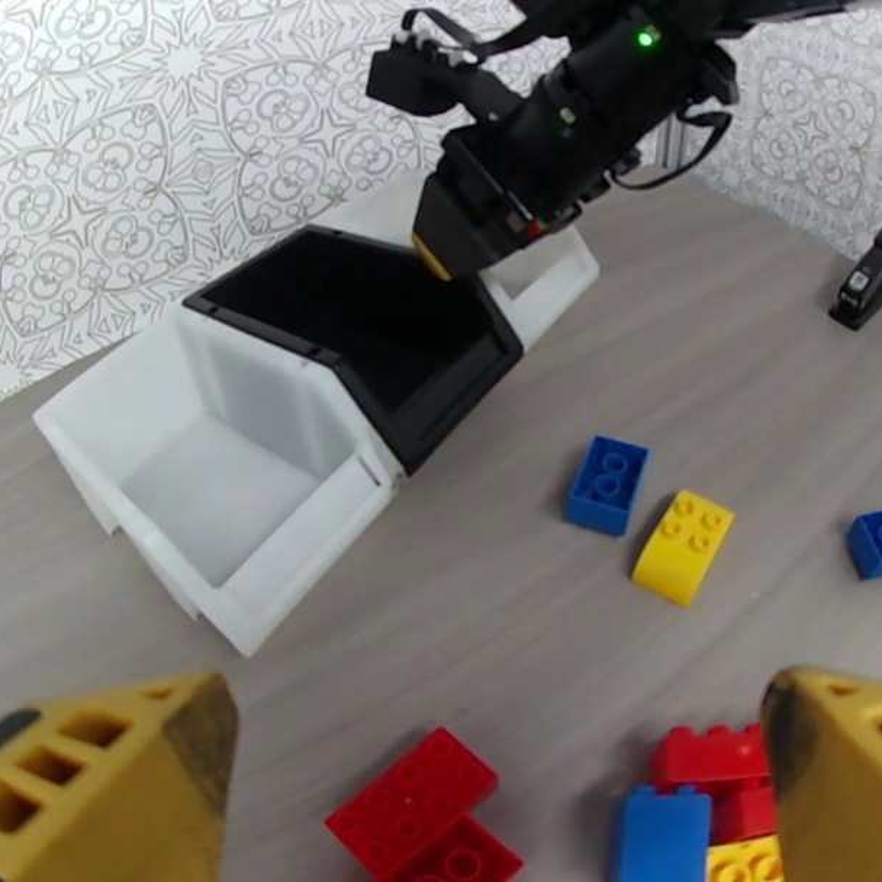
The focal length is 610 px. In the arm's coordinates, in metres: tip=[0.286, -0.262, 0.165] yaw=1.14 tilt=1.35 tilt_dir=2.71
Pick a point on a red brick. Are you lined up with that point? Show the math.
Red brick: pixel (415, 813)
Going straight down, the gripper lands at: (493, 840)
Error right in the picture ≈ -0.028 m
Error up in the picture ≈ 0.011 m
Picture right, in the arm's axes = (cos(yaw), sin(yaw)) = (cos(1.14), sin(1.14)) = (0.418, 0.909)
Picture up, in the arm's axes = (-sin(yaw), cos(yaw)) = (-0.909, 0.418)
Move = error right × picture right + error up × picture up = -0.028 × (0.418, 0.909) + 0.011 × (-0.909, 0.418) = (-0.022, -0.021) m
New position = tip + move = (0.286, -0.262) + (-0.022, -0.021) = (0.264, -0.283) m
Distance to move = √((-0.022)² + (-0.021)²) = 0.030 m
Lined up (within 0.02 m)? 0.030 ≥ 0.02, so no
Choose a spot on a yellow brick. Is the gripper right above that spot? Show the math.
Yellow brick: pixel (683, 546)
Going straight down, the gripper lands at: (493, 840)
Error right in the picture ≈ 0.093 m
Error up in the picture ≈ 0.134 m
Picture right, in the arm's axes = (cos(yaw), sin(yaw)) = (cos(1.14), sin(1.14)) = (0.418, 0.909)
Picture up, in the arm's axes = (-sin(yaw), cos(yaw)) = (-0.909, 0.418)
Move = error right × picture right + error up × picture up = 0.093 × (0.418, 0.909) + 0.134 × (-0.909, 0.418) = (-0.083, 0.141) m
New position = tip + move = (0.286, -0.262) + (-0.083, 0.141) = (0.203, -0.121) m
Distance to move = √((-0.083)² + 0.141²) = 0.164 m
Lined up (within 0.02 m)? 0.164 ≥ 0.02, so no
